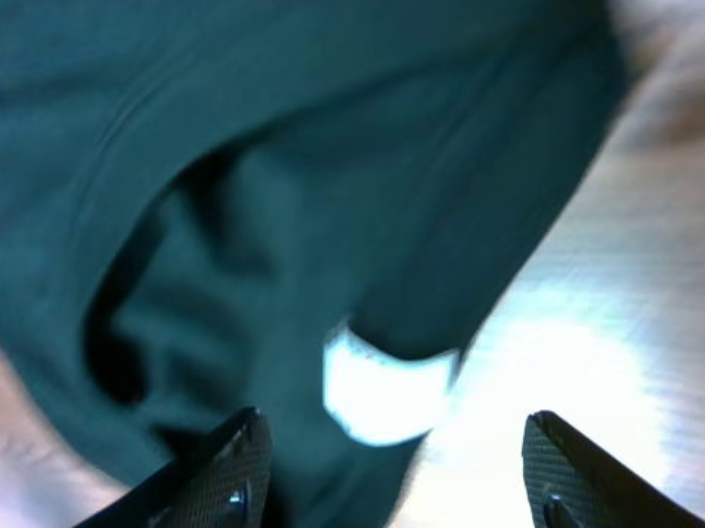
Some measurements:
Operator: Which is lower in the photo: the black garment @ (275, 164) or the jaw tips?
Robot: The jaw tips are lower in the photo.
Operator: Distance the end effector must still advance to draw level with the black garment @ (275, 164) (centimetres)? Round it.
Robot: 9 cm in the pointing direction.
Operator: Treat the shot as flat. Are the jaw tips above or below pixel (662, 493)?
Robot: In the shot, the jaw tips are above pixel (662, 493).
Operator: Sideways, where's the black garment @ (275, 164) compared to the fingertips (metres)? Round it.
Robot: Estimate: 0.04 m to the left.
